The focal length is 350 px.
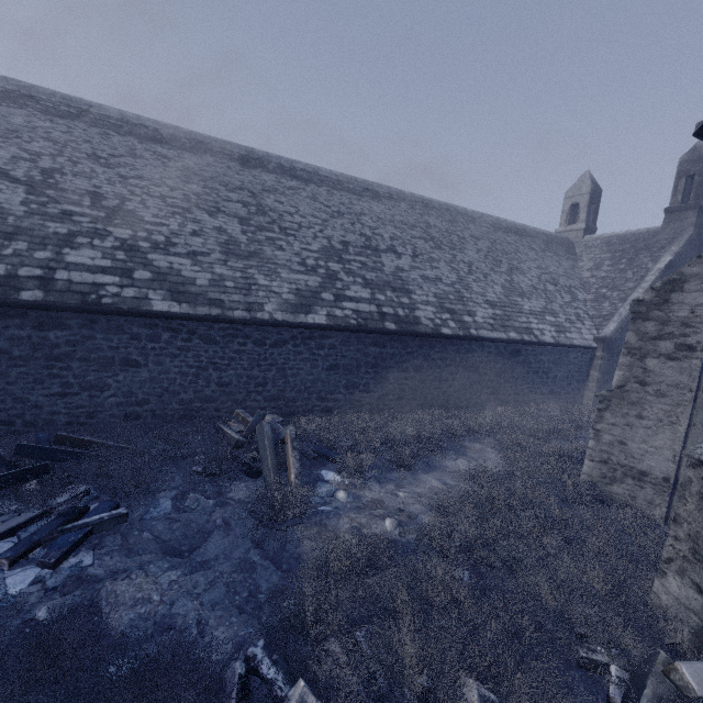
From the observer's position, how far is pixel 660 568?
404 cm

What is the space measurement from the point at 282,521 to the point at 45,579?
2743mm

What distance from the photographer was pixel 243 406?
8727 mm

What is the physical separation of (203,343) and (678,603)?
865cm

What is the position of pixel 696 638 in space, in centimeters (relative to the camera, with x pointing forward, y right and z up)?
(353, 347, -288)

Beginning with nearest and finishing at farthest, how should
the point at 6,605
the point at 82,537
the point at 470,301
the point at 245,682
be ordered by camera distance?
1. the point at 245,682
2. the point at 6,605
3. the point at 82,537
4. the point at 470,301

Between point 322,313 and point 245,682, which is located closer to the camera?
point 245,682

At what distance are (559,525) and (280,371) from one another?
658 centimetres

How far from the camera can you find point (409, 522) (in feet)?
18.6

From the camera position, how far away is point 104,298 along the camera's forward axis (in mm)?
7148

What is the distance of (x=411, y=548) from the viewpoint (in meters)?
5.08

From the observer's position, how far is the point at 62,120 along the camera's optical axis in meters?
10.6

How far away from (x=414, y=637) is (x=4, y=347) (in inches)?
329

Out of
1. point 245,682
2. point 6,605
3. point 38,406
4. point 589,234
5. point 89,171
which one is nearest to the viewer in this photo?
point 245,682

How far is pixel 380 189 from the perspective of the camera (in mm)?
16109

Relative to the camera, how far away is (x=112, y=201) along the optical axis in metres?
9.09

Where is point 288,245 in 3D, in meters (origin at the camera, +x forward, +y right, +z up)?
(10.77, -1.93, 3.25)

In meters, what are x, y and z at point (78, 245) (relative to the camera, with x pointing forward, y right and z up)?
(7.72, -5.99, 2.33)

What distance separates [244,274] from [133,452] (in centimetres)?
488

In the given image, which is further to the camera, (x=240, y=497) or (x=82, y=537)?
(x=240, y=497)

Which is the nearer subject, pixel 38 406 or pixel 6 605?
pixel 6 605

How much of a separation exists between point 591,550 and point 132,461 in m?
7.42

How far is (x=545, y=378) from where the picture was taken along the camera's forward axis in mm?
13469
